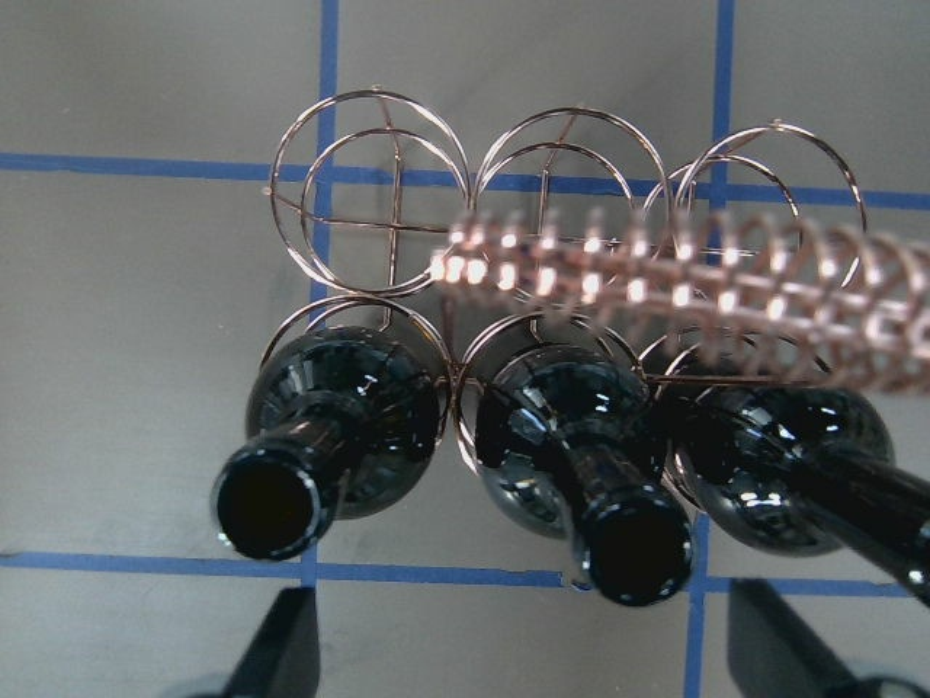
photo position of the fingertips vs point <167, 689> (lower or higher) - higher
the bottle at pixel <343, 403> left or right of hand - left
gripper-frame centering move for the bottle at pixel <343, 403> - 2.0 in left; 1.5 in up
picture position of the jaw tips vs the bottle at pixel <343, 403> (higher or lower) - lower
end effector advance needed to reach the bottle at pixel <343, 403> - 1.8 in
